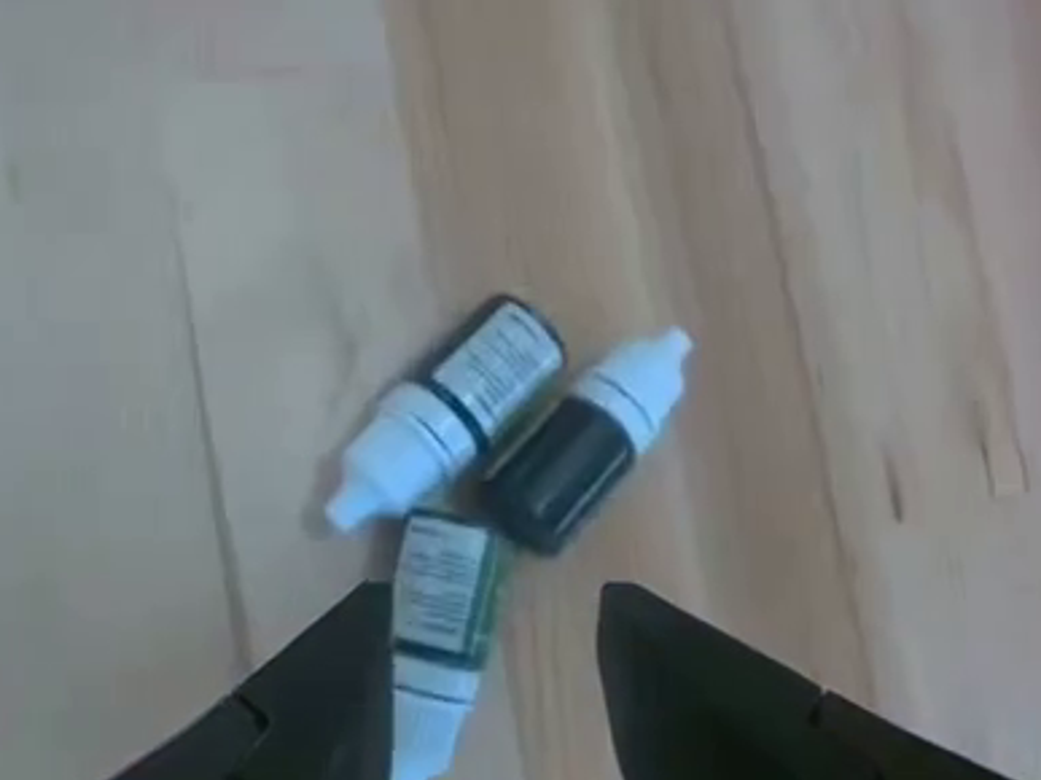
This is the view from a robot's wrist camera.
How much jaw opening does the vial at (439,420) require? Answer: 1.7 cm
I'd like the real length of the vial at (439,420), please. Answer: 4.8 cm
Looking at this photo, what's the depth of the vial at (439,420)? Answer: 14.1 cm
